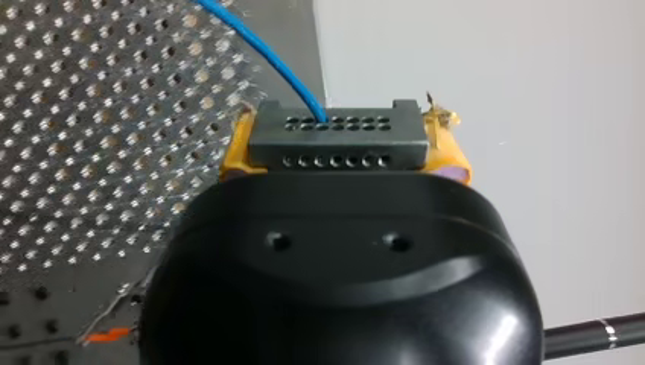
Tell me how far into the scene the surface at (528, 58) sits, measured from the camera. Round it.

Maybe 37 centimetres.

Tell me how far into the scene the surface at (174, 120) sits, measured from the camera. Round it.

Maybe 35 centimetres.

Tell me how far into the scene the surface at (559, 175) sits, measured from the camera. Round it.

Maybe 40 centimetres.

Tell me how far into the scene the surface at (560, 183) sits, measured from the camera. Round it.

Maybe 40 centimetres.

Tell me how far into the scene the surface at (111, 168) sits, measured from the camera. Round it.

Maybe 36 centimetres.

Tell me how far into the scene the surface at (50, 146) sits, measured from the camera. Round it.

Maybe 35 centimetres.

